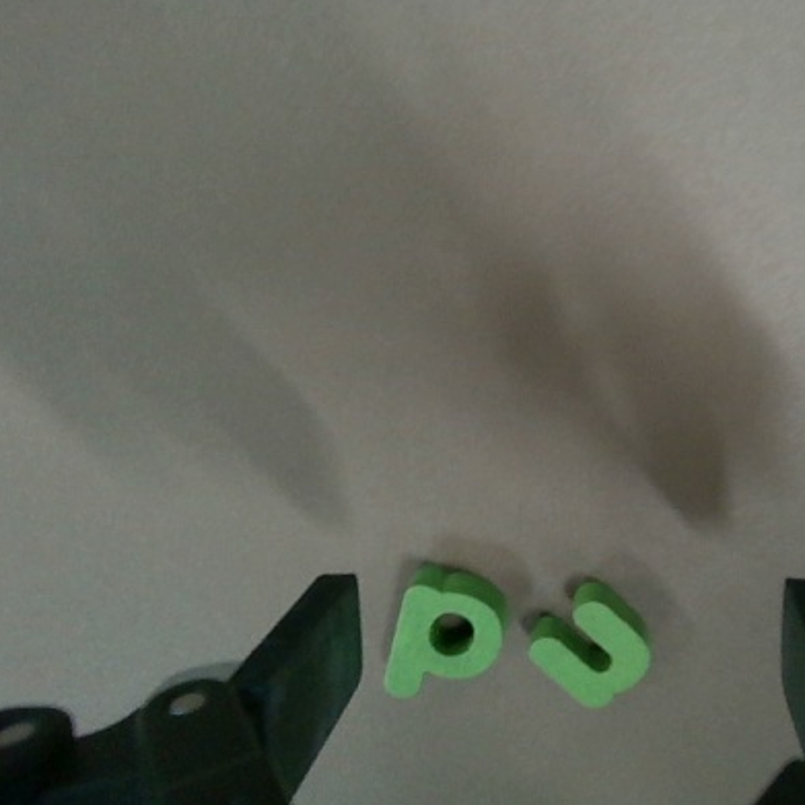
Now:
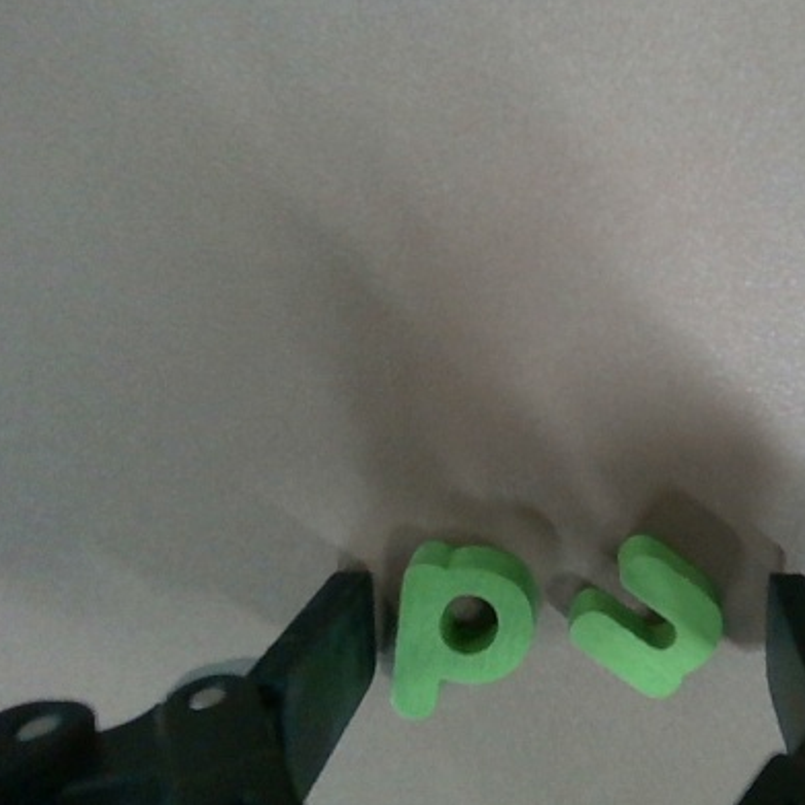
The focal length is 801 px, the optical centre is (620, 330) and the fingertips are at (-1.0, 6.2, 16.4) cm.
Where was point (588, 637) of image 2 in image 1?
[543, 656]
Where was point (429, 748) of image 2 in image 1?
[410, 717]
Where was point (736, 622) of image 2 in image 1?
[661, 656]
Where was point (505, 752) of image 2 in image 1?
[468, 729]
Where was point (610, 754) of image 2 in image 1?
[550, 742]
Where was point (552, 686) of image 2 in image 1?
[511, 687]
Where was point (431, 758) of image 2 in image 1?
[411, 724]
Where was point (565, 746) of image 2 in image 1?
[515, 731]
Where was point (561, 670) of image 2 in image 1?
[519, 677]
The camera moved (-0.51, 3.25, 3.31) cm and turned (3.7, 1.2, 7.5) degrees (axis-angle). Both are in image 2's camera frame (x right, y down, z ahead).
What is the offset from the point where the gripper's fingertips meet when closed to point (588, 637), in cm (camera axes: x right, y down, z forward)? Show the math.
In image 1: (543, 656)
Lens distortion: small
With the camera's turn undone = (543, 656) rotated by (-3.7, -1.2, -7.5) degrees = (572, 727)
Parallax in y = 727 - 637 = 90 px
Pixels from centre = 727 - 330 = 397 px
Depth = (focal length * move down - pixels from centre * move ahead) / parallax = (801 * 3.25 - 397 * 3.31) / 90 = (2603.25 - 1314.07) / 90 = 1289.18 / 90 = 14.3 cm
Right of the camera = (x - centre x) * depth / focal length = (588 - 620) * 14.3 / 801 = -0.6 cm
Down from the camera = (y - centre y) * depth / focal length = (637 - 330) * 14.3 / 801 = 5.5 cm
From the fingertips = (right, down, depth) - fingertips = (-0.6, 5.5, 14.3) - (-1.0, 6.2, 16.4) = (0.4, -0.7, -2.1) cm
Between the fingers? yes
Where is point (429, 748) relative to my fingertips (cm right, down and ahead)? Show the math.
In image 1: (410, 717)
Lens distortion: small
With the camera's turn undone = (410, 717) rotated by (-3.7, -1.2, -7.5) degrees = (442, 812)
Parallax in y = 812 - 748 = 64 px
Pixels from centre = 812 - 330 = 482 px
Depth = (focal length * move down - pixels from centre * move ahead) / parallax = (801 * 3.25 - 482 * 3.31) / 64 = (2603.25 - 1595.42) / 64 = 1007.83 / 64 = 15.7 cm
Right of the camera = (x - centre x) * depth / focal length = (429 - 620) * 15.7 / 801 = -3.7 cm
Down from the camera = (y - centre y) * depth / focal length = (748 - 330) * 15.7 / 801 = 8.2 cm
From the fingertips = (right, down, depth) - fingertips = (-3.7, 8.2, 15.7) - (-1.0, 6.2, 16.4) = (-2.7, 2.0, -0.7) cm
Between the fingers? no
